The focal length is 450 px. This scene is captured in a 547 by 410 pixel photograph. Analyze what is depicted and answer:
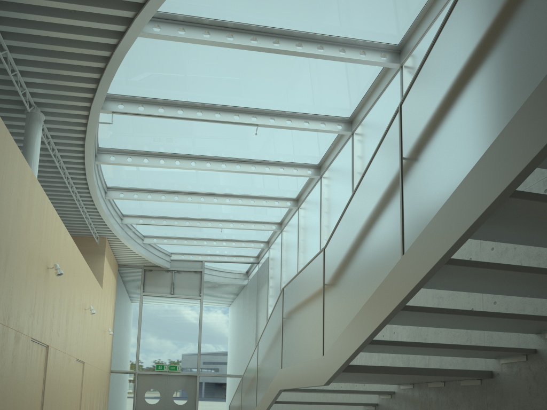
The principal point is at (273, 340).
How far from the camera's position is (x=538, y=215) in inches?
84.7

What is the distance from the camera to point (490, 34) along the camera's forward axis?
6.61ft

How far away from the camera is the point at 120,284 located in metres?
15.0

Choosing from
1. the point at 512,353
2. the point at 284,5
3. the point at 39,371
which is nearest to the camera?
the point at 512,353

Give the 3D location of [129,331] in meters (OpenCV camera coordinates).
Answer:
(-4.72, -0.31, 14.88)

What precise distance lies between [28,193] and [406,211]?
5.00 meters

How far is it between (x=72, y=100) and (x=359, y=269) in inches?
210

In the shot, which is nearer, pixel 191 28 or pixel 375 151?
pixel 375 151

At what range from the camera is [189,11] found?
214 inches

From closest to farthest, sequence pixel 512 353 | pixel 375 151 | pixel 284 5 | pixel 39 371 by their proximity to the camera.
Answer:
pixel 375 151 < pixel 512 353 < pixel 284 5 < pixel 39 371

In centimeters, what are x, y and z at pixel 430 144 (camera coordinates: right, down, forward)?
(85, -106, 246)

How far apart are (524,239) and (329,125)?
624 centimetres

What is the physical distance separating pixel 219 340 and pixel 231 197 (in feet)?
19.1

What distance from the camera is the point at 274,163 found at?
9.30 metres

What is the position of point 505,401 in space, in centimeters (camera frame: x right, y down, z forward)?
(201, 52, 394)

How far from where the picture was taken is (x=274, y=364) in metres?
5.85

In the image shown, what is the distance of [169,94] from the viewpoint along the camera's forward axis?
6.99m

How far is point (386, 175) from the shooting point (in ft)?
9.70

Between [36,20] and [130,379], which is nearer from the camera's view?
[36,20]

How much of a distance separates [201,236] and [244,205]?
3.30m

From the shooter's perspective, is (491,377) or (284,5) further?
(284,5)

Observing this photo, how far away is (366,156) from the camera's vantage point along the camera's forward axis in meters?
7.26

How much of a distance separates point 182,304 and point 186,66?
9.56 meters
